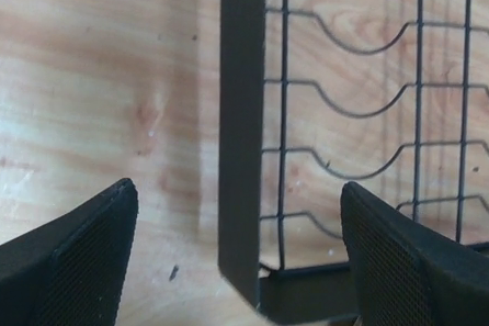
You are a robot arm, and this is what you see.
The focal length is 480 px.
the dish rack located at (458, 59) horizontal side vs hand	Right.
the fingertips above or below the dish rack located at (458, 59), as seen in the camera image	Below.
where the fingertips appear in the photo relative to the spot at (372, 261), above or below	Above.
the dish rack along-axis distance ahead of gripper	6.4 inches.
